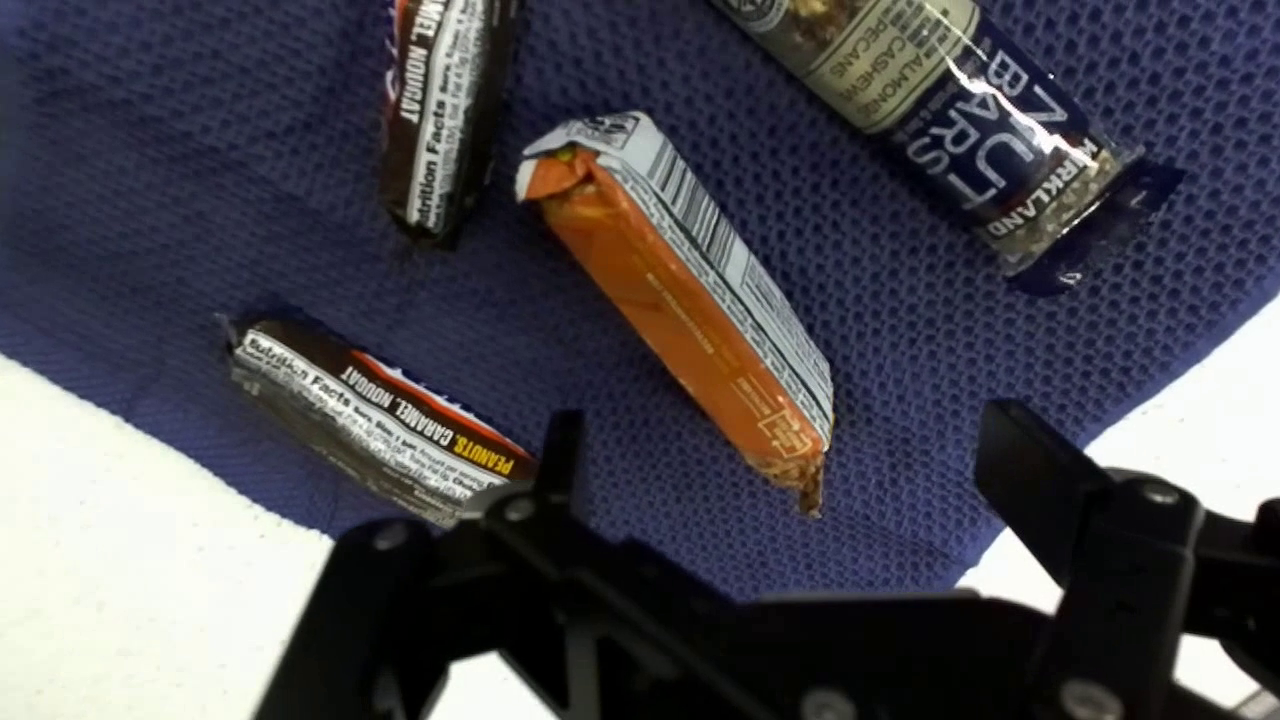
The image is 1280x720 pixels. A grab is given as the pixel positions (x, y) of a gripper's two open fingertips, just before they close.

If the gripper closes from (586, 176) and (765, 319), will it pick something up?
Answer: No

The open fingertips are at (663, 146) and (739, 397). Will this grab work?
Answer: No

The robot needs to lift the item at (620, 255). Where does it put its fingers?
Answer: [[634, 339], [793, 236]]

